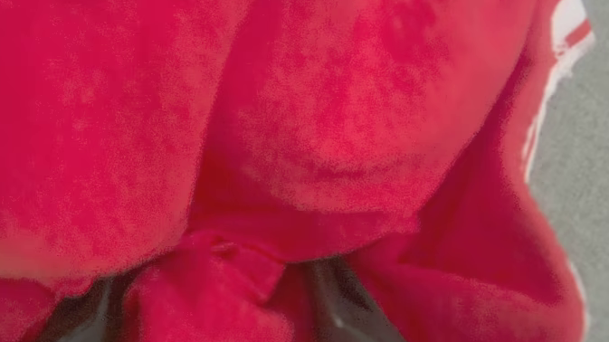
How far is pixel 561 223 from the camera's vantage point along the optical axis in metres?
0.140

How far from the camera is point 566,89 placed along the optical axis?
15.7cm

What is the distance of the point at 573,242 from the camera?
5.51 inches

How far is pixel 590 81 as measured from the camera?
161mm

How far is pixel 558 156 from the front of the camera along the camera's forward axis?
0.147 meters

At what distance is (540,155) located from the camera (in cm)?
14.5

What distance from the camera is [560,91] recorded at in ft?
0.510
